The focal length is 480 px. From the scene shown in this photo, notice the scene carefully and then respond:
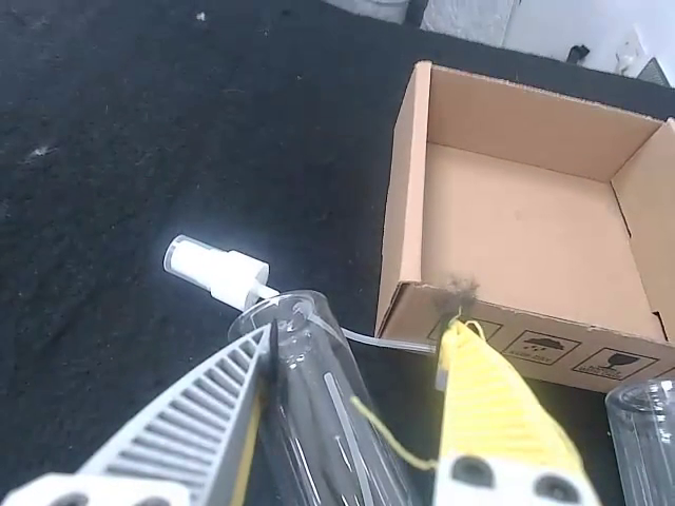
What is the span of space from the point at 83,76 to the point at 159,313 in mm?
186

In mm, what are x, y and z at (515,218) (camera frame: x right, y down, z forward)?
(113, -17, 284)

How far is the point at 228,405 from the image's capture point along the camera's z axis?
0.326 ft

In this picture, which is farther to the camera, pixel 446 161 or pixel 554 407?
pixel 446 161

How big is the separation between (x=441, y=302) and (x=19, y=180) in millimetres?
223

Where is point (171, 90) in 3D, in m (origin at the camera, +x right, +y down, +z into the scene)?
(-0.100, -0.103, 0.313)

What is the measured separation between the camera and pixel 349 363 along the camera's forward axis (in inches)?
6.62

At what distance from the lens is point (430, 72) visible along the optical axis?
0.27 metres

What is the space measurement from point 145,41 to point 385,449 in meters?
0.32

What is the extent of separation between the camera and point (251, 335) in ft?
0.41

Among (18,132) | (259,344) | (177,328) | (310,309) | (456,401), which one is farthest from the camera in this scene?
(18,132)

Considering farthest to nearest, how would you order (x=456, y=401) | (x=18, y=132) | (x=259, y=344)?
(x=18, y=132) → (x=259, y=344) → (x=456, y=401)

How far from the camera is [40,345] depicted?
20.2cm

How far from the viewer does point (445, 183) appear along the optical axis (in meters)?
0.29

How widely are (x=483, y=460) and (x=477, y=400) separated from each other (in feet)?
0.06

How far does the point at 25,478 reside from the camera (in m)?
0.17

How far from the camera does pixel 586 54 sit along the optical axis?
1.68 meters

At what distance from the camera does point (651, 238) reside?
27.0cm

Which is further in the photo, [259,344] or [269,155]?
[269,155]

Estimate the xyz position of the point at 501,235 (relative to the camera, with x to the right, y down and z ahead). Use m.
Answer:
(0.101, -0.007, 0.274)

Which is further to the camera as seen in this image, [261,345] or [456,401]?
[261,345]

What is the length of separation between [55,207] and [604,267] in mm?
298

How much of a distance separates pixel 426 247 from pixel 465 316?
0.08 meters
